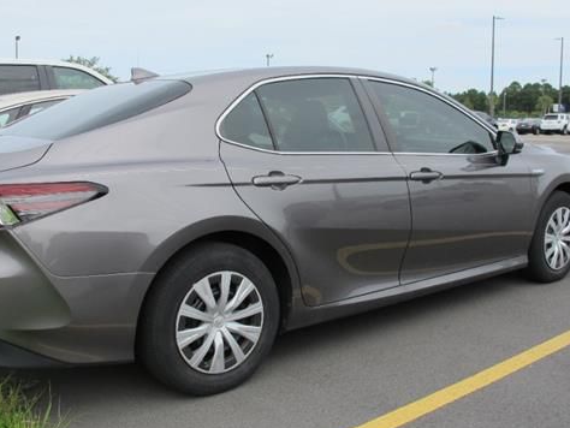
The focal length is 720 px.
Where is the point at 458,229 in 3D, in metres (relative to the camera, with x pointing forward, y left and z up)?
(4.39, -1.06, -0.09)

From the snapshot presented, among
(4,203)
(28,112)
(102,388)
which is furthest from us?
(28,112)

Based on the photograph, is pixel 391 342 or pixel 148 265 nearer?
pixel 148 265

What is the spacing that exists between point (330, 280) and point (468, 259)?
122cm

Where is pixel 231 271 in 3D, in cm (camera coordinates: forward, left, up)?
(333, 25, -27)

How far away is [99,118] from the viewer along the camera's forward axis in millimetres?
3365

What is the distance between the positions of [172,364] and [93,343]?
1.27 feet

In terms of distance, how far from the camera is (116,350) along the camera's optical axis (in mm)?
3079

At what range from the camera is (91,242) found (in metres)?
2.91

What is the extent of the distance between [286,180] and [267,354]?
0.89m

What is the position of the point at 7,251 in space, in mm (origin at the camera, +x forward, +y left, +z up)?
(2829, 1107, -151)

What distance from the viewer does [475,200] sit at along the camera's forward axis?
4500 millimetres

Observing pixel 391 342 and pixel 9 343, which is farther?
pixel 391 342

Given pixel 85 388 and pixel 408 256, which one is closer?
pixel 85 388

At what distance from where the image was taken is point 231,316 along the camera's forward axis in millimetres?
3353

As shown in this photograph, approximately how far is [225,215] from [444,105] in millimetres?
2016

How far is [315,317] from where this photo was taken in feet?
12.3

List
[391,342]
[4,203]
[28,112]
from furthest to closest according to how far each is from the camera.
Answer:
[28,112] → [391,342] → [4,203]

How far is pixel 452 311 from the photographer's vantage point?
465cm

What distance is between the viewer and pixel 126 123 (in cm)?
327

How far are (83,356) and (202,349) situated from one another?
54 cm

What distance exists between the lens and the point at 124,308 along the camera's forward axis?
3026 millimetres

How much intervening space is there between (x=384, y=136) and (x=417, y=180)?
32cm
